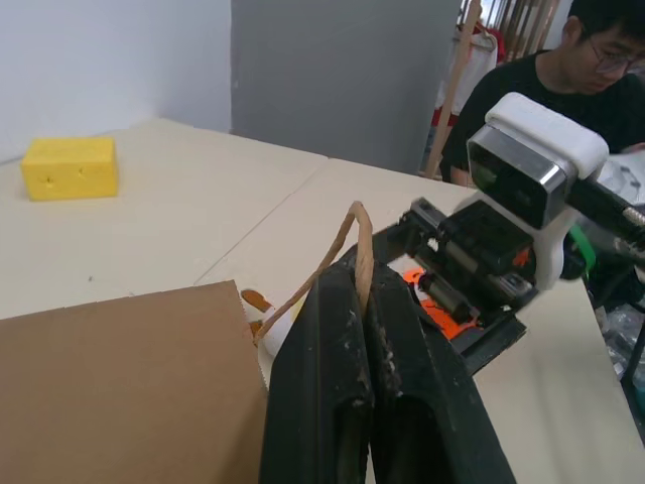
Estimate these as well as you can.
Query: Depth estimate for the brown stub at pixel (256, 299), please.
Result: 351mm
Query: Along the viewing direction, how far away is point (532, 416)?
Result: 298mm
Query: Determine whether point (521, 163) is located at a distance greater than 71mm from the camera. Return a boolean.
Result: true
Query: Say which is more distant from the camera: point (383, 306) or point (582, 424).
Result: point (582, 424)
